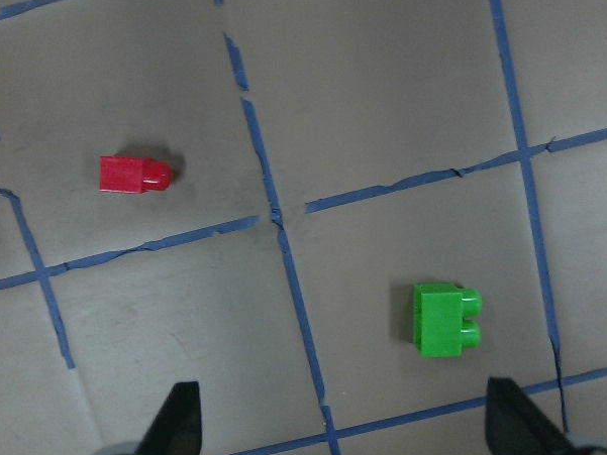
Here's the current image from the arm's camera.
As far as I can tell, the spot at pixel (505, 414) is 13.1 centimeters from the camera.
The image puts the spot at pixel (305, 436) at a depth of 49.1 centimeters.
The camera sees the spot at pixel (137, 187) at a depth of 41.5 centimeters.
